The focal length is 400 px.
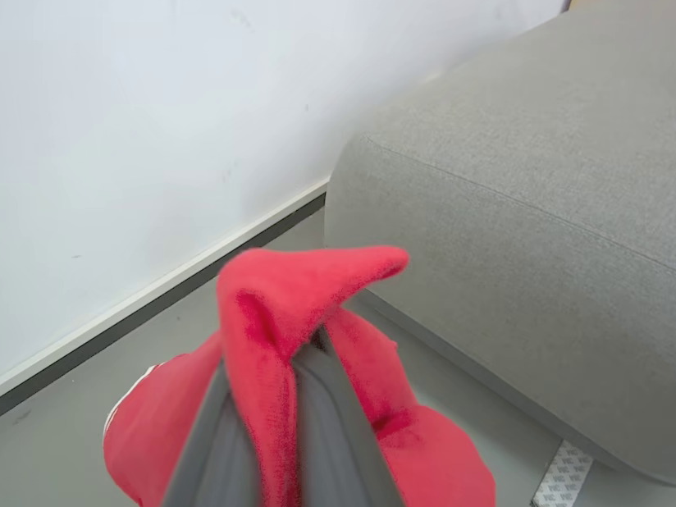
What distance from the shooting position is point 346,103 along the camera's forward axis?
2.754ft

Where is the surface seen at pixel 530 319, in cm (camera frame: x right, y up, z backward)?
(20.5, -7.2, -46.5)

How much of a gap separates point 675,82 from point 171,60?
0.653 m

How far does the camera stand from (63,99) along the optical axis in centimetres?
42.5

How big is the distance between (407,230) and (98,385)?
1.755ft

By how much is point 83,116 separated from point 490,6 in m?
1.044

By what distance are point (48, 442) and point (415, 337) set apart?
0.595 metres

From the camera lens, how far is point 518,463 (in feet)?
1.867

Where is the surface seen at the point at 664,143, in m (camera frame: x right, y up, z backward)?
(0.344, 0.116, -0.470)

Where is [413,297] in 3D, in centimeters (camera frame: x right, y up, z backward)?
(10.1, -6.1, -57.2)

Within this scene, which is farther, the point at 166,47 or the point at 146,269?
the point at 146,269

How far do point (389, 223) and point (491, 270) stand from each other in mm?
134

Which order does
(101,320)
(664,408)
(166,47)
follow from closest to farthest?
(664,408) < (166,47) < (101,320)

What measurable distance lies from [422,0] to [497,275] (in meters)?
0.670

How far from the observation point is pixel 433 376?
2.136 feet

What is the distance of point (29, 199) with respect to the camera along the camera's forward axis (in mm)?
443

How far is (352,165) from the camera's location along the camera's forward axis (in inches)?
22.35

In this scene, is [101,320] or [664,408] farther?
[101,320]

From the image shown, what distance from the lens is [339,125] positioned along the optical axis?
854 mm

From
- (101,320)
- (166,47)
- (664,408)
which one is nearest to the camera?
(664,408)

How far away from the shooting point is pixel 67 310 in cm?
55.5

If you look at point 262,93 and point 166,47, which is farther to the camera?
point 262,93

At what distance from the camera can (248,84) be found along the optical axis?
62.7 cm
